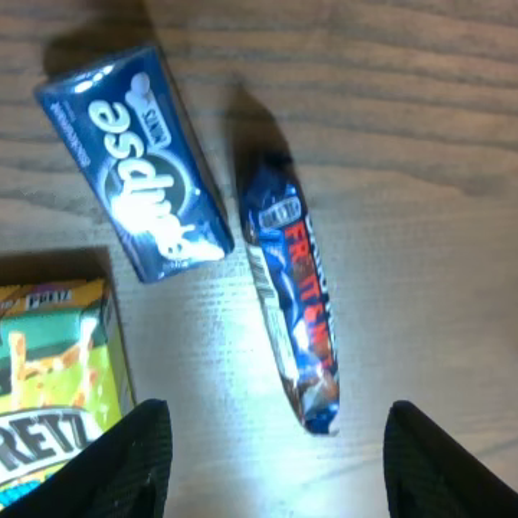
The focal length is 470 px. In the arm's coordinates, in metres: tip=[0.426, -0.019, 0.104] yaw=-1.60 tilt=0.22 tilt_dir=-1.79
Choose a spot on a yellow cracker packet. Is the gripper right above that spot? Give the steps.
Yellow cracker packet: pixel (3, 354)
Going straight down, the gripper lands at: (218, 234)
Gap right in the picture ≈ -0.084 m
Gap up in the picture ≈ -0.040 m
Picture right, in the arm's axes = (cos(yaw), sin(yaw)) = (cos(-1.60), sin(-1.60)) = (-0.029, -1.000)
Picture up, in the arm's axes = (-sin(yaw), cos(yaw)) = (1.000, -0.029)
Move = gap right × picture right + gap up × picture up = -0.084 × (-0.029, -1.000) + (-0.040) × (1.000, -0.029) = (-0.038, 0.085) m
New position = tip + move = (0.426, -0.019) + (-0.038, 0.085) = (0.388, 0.066) m
Length of the move = √((-0.038)² + 0.085²) = 0.093 m
Lined up (within 0.02 m)? 0.093 ≥ 0.02, so no
